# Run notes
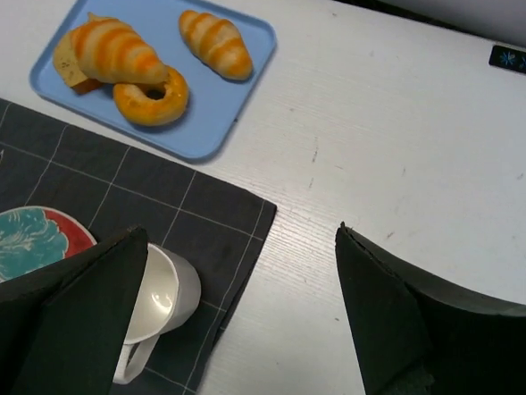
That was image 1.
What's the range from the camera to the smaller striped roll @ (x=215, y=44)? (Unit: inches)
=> Estimated at 17.2 in.
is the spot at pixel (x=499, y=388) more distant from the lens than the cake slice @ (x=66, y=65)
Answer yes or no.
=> No.
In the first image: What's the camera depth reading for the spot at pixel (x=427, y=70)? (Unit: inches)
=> It's 17.3 in away.
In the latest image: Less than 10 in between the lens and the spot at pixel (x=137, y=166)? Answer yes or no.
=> No.
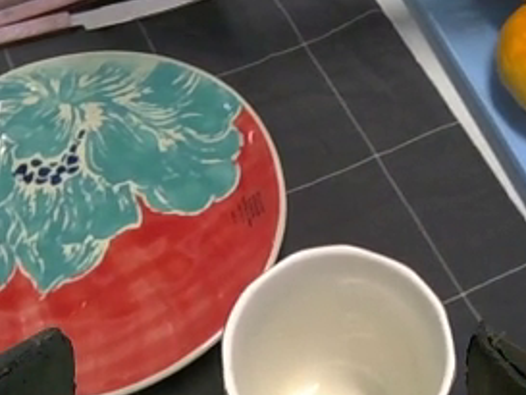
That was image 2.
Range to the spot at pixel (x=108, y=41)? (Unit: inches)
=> It's about 19.8 in away.
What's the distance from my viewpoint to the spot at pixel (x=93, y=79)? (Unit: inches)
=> The depth is 18.1 in.
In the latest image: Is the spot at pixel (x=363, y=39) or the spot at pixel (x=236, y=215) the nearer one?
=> Going with the spot at pixel (x=236, y=215).
